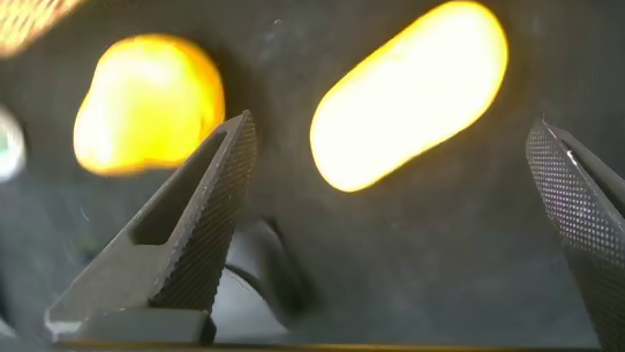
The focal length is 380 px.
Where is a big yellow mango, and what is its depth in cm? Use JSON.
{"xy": [418, 91], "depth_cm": 17.5}
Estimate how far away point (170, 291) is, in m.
0.07
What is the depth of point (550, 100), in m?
0.21
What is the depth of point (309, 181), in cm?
24.4
